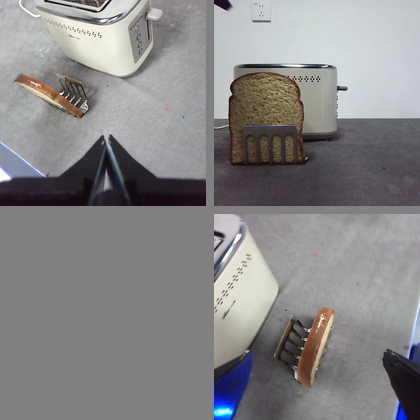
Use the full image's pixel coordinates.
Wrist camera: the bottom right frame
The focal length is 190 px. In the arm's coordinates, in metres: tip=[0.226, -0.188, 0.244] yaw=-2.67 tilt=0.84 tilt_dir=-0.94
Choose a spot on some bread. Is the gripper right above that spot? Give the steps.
Bread: pixel (315, 346)
Spot straight below the gripper: (343, 393)
Offset right in the picture ≈ -0.024 m
Offset up in the picture ≈ 0.043 m
Picture right, in the arm's axes = (cos(yaw), sin(yaw)) = (cos(-2.67), sin(-2.67)) = (-0.891, -0.454)
Picture up, in the arm's axes = (-sin(yaw), cos(yaw)) = (0.454, -0.891)
Move = offset right × picture right + offset up × picture up = -0.024 × (-0.891, -0.454) + 0.043 × (0.454, -0.891) = (0.041, -0.027) m
Goal = tip + move = (0.226, -0.188) + (0.041, -0.027) = (0.267, -0.215) m
Length of the move = √(0.041² + (-0.027)²) = 0.049 m
Lined up (within 0.02 m)? 0.049 ≥ 0.02, so no
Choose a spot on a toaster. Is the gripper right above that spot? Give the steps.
Toaster: pixel (217, 313)
Spot straight below the gripper: (343, 393)
Offset right in the picture ≈ -0.160 m
Offset up in the picture ≈ 0.095 m
Picture right, in the arm's axes = (cos(yaw), sin(yaw)) = (cos(-2.67), sin(-2.67)) = (-0.891, -0.454)
Picture up, in the arm's axes = (-sin(yaw), cos(yaw)) = (0.454, -0.891)
Move = offset right × picture right + offset up × picture up = -0.160 × (-0.891, -0.454) + 0.095 × (0.454, -0.891) = (0.186, -0.012) m
Goal = tip + move = (0.226, -0.188) + (0.186, -0.012) = (0.412, -0.200) m
Length of the move = √(0.186² + (-0.012)²) = 0.186 m
Lined up (within 0.02 m)? 0.186 ≥ 0.02, so no
